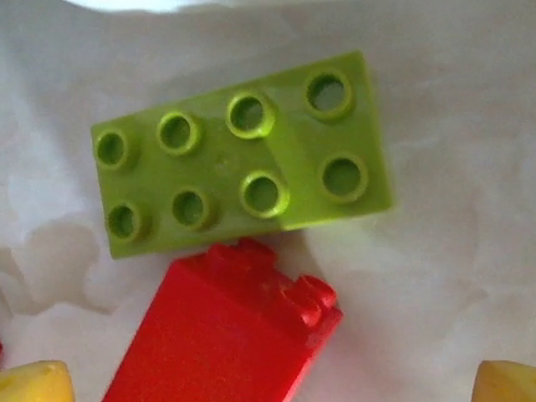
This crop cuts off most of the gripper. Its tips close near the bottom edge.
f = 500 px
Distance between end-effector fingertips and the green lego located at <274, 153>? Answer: about 4.4 cm
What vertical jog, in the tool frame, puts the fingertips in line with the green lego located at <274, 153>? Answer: 3.8 cm up
